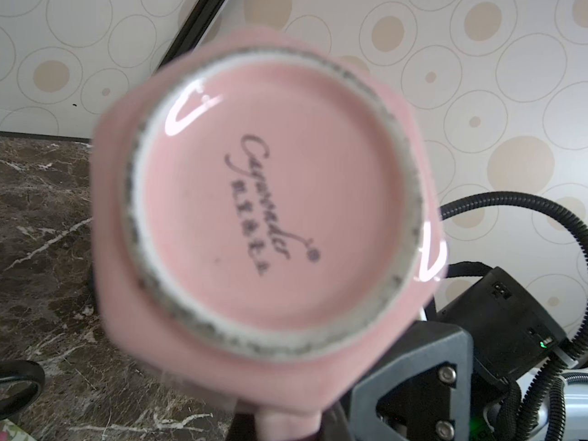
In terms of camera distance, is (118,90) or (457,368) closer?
(457,368)

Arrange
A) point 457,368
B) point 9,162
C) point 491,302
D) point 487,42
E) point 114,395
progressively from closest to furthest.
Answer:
point 457,368 < point 491,302 < point 114,395 < point 9,162 < point 487,42

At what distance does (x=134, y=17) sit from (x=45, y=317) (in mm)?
496

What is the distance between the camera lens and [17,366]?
224 mm

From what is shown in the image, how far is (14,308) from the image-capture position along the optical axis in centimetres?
32.6

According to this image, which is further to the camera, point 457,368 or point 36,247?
point 36,247

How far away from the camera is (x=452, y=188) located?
60.0 centimetres

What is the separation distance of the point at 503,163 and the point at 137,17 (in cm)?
71.6

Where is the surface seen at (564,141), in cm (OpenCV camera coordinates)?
(46.9, -12.7, 54.6)

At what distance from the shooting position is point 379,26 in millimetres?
587

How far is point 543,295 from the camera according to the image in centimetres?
59.4

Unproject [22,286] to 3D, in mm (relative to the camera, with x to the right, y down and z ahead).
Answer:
(-317, 73, 346)

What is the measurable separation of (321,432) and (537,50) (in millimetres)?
696

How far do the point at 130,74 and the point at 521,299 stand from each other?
733mm

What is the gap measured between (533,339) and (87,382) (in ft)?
1.367

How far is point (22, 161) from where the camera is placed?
1.541 feet

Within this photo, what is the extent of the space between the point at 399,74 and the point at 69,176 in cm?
62.3

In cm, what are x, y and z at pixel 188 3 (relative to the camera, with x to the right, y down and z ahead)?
(-21.5, -41.0, 62.2)

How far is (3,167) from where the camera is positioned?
437 mm

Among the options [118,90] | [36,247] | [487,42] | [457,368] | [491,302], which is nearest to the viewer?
[457,368]

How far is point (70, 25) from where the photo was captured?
18.98 inches

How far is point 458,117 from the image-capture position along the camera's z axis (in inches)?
22.78
